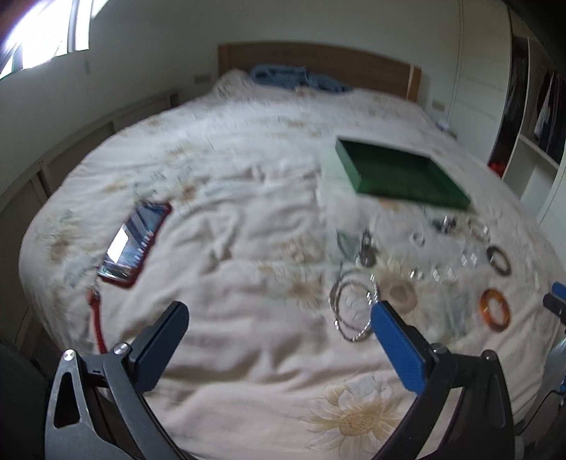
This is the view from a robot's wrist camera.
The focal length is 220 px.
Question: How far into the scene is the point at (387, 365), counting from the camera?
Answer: Maybe 161mm.

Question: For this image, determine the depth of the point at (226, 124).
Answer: Approximately 675mm.

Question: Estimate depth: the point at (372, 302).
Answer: It's roughly 219mm from the lens.

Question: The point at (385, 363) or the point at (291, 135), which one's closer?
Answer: The closer one is the point at (385, 363).

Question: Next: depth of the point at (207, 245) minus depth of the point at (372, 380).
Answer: Depth difference is 125mm.

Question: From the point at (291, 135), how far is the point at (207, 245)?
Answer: They're about 442mm apart.

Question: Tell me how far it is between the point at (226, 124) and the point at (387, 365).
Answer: Best guess: 787mm.

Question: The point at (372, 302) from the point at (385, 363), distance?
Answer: Close to 73mm.

